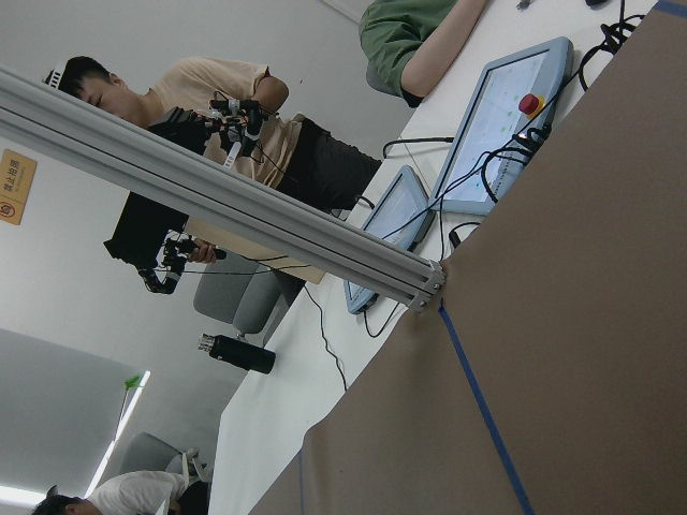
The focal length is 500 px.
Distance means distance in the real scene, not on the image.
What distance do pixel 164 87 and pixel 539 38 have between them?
1.156 meters

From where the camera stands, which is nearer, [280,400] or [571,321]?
[571,321]

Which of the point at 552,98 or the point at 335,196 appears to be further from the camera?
the point at 335,196

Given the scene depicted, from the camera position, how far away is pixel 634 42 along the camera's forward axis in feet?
1.686

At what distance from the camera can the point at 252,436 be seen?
4.624 ft

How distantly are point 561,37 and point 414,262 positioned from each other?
43.8cm

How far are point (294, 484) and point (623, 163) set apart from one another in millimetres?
682

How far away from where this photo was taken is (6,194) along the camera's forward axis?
253.2 centimetres

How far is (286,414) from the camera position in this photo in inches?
49.40

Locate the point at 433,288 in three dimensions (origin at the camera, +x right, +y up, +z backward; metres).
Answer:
(0.115, -0.042, -0.647)

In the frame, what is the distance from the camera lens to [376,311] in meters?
1.032

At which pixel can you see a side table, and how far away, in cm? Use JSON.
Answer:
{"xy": [281, 378], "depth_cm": 138.7}

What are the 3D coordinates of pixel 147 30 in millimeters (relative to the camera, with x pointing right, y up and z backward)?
(-852, 975, -2143)

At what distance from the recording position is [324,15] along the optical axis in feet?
7.229

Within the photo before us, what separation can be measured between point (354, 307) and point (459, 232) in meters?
0.303

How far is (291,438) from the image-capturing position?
117.1 cm

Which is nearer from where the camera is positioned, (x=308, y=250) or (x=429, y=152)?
(x=308, y=250)

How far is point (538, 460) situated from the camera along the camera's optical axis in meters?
0.426
